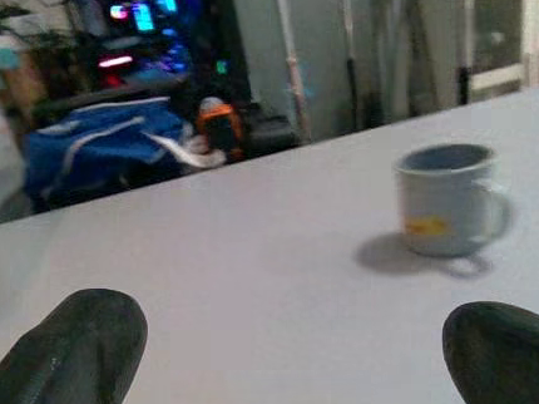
Input: What width must the gripper clear to close on the mug at (446, 198)?
Output: 86 millimeters.
